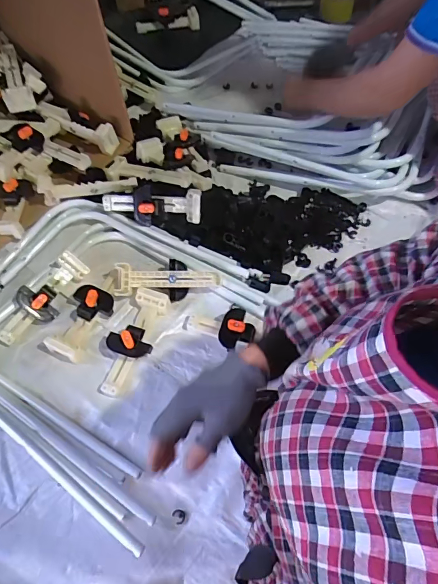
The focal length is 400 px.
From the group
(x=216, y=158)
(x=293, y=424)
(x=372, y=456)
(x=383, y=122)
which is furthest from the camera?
(x=216, y=158)

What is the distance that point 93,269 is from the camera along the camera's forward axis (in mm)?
833

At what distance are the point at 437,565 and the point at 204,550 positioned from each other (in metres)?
0.491

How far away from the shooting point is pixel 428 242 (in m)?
0.396

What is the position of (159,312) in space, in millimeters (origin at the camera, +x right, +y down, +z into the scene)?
(-112, 38, 745)

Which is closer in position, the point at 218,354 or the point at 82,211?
the point at 218,354

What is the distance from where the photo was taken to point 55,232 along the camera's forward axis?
0.832 m

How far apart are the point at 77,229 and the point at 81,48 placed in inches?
13.83

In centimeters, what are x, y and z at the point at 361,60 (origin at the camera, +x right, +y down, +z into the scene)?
(38.2, -61.9, 106.3)

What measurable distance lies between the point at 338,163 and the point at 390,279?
0.535 metres

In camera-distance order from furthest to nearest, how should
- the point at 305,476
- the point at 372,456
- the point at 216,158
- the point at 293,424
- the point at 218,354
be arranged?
the point at 216,158 → the point at 218,354 → the point at 293,424 → the point at 305,476 → the point at 372,456

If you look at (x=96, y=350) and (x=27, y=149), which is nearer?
(x=96, y=350)

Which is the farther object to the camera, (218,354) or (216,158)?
(216,158)

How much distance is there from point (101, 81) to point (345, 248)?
61.2 centimetres

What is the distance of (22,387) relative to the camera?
2.240 ft

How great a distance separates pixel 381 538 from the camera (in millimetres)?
175

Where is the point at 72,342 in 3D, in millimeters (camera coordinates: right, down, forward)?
(-265, 92, 717)

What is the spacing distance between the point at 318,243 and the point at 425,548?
0.725 m

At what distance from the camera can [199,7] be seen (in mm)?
1282

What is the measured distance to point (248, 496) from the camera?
0.461 m

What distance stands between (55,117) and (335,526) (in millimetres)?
999

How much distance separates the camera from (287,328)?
15.55 inches

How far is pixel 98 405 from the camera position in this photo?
26.45 inches
